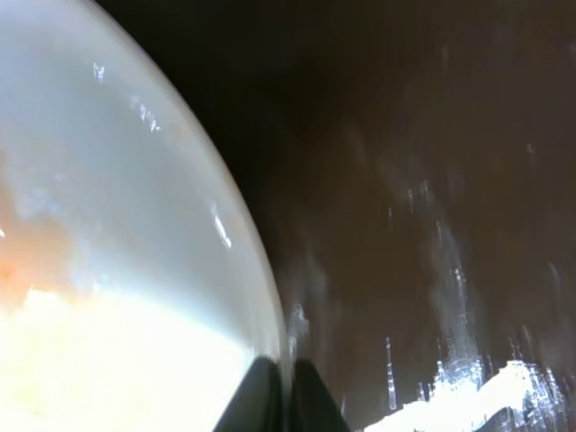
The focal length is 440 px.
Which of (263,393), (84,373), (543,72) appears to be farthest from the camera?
(84,373)

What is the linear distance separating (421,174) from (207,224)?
0.178ft

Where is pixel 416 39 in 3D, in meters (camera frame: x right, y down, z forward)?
(0.029, -0.040, 0.099)

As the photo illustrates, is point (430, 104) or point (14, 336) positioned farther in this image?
point (14, 336)

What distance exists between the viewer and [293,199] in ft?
0.363

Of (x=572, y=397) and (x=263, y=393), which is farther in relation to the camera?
(x=572, y=397)

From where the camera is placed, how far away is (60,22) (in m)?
0.103

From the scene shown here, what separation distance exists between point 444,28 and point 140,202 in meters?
0.083

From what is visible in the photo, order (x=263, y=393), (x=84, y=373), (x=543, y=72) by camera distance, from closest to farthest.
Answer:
(x=263, y=393)
(x=543, y=72)
(x=84, y=373)

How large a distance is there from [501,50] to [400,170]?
3.4cm

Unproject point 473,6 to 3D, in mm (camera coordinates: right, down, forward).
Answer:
(41, -46, 96)

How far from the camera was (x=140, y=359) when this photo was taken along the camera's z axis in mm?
119

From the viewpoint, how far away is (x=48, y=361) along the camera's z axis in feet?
0.407

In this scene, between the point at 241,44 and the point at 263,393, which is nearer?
the point at 263,393

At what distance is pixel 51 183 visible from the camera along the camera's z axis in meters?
0.112

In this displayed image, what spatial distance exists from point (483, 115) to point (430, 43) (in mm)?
21

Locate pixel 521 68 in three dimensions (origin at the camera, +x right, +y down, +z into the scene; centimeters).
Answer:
(5.3, -3.3, 9.9)

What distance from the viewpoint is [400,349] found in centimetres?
11.9

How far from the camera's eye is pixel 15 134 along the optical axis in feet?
0.362

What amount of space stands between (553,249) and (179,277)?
9.5cm

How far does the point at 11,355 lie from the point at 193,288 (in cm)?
6.2

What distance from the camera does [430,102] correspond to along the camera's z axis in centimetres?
10.2

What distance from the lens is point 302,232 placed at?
0.113 m
